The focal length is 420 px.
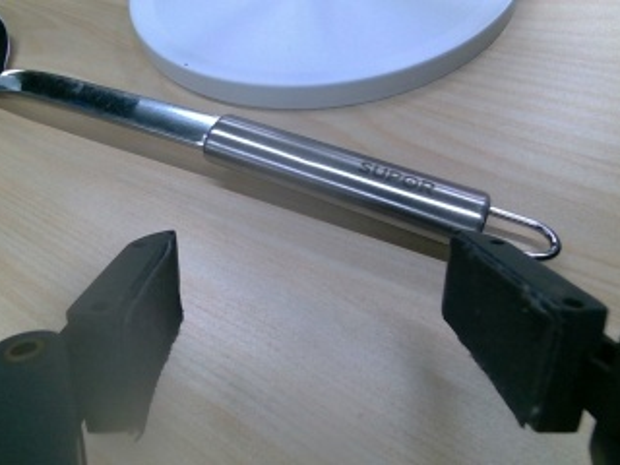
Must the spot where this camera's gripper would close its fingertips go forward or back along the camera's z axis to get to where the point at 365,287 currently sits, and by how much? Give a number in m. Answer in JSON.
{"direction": "forward", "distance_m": 0.026}

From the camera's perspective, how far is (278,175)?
5.97 inches

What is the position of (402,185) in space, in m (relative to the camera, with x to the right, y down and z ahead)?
(0.030, -0.016, 0.142)

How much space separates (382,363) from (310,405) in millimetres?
24

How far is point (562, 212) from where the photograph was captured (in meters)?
0.150

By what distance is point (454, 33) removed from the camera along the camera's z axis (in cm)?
18.6

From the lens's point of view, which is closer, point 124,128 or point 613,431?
point 613,431

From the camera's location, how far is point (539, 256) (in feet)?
0.459

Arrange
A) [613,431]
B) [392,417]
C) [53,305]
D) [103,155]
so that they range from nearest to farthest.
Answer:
[613,431] < [392,417] < [53,305] < [103,155]

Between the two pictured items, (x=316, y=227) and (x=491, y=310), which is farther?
(x=316, y=227)

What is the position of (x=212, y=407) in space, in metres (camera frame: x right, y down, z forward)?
(-0.029, 0.051, 0.120)

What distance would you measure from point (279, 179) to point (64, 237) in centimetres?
8.7

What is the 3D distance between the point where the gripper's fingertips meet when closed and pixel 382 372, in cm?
4.2

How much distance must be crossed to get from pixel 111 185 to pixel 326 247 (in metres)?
0.094

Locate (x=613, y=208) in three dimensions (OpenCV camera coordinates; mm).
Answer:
(101, -8, 149)

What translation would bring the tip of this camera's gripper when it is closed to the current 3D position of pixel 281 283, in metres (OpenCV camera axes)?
(-0.009, 0.011, 0.028)

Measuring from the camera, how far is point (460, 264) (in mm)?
94

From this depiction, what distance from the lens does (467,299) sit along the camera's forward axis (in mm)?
91

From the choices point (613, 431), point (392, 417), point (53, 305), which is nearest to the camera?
point (613, 431)

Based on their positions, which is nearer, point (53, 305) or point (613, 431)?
point (613, 431)

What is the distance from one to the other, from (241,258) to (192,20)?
14.0 cm

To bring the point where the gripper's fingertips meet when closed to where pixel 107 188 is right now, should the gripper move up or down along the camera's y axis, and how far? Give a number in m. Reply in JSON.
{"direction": "up", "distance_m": 0.024}

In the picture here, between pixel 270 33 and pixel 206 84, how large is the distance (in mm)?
41

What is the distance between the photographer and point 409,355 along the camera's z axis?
12.6cm

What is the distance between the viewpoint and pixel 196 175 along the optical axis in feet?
0.552

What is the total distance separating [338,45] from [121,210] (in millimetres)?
118

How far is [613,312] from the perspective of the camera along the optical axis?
13.0 centimetres
